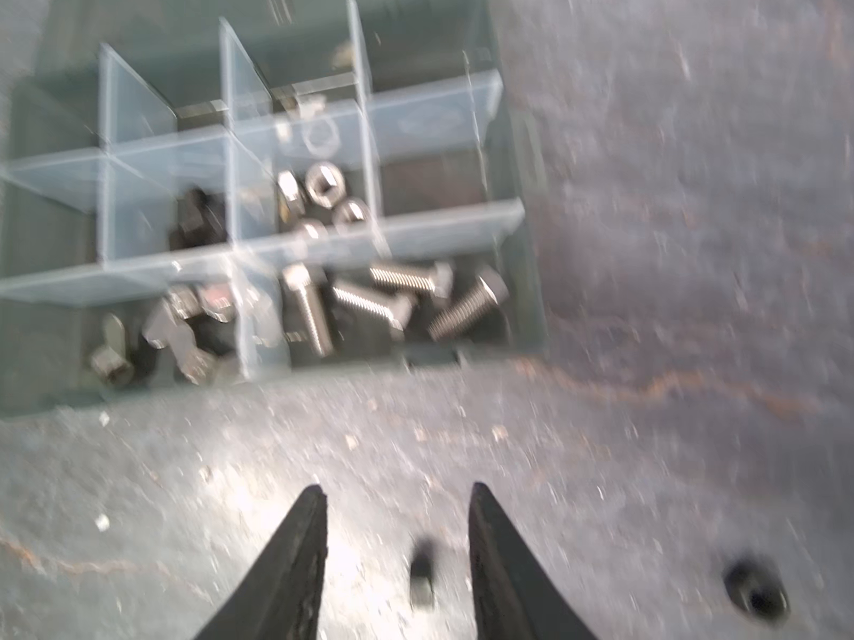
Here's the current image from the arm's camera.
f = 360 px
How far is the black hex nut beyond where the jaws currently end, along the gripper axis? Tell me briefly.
1.4 inches.
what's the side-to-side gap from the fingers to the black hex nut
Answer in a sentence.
I'd say 7.1 inches to the right.
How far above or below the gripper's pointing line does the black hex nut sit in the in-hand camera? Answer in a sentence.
The black hex nut is 4.4 inches down.
